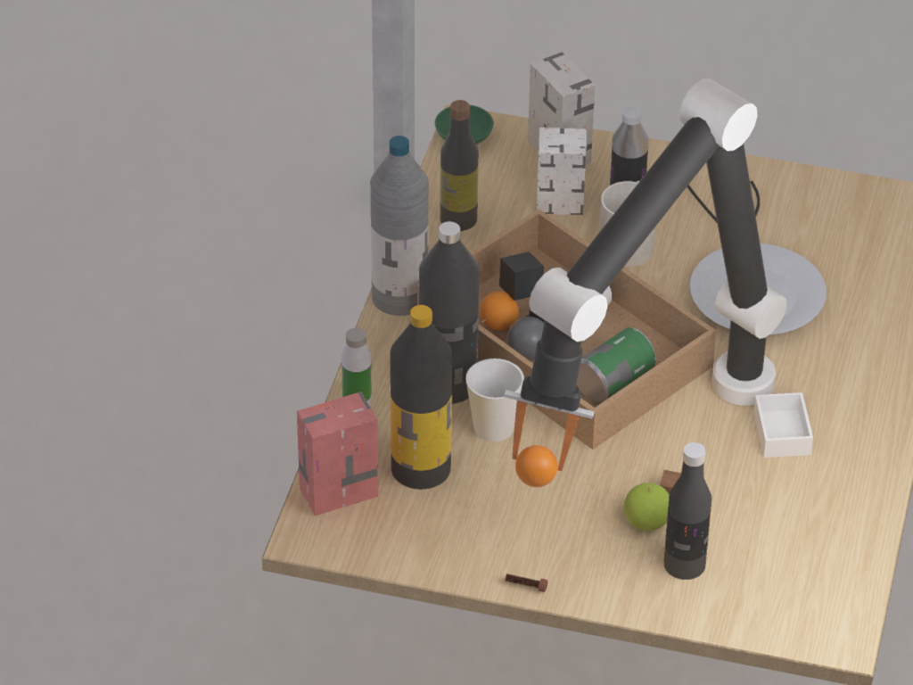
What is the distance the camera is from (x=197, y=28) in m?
6.774

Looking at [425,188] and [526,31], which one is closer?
[425,188]

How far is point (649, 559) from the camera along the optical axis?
14.766ft

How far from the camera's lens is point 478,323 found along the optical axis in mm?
4670

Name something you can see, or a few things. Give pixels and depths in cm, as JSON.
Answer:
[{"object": "bottle", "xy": [459, 170], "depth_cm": 492.5}]

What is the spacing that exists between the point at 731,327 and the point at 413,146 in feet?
5.824

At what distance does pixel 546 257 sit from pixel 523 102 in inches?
66.08

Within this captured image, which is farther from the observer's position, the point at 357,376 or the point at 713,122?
the point at 357,376

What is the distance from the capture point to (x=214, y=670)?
17.923ft

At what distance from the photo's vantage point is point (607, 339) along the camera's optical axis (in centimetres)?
482.8

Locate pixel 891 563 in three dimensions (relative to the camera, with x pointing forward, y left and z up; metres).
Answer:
(4.500, -0.619, -0.315)

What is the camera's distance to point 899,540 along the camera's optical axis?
4533 mm

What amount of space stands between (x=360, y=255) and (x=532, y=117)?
3.878 ft

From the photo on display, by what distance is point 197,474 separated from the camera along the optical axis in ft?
19.049

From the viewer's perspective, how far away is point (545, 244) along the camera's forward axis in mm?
4957

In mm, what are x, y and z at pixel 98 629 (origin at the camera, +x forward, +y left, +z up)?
(5529, 627, -502)

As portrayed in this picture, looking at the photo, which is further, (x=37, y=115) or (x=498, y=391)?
(x=37, y=115)
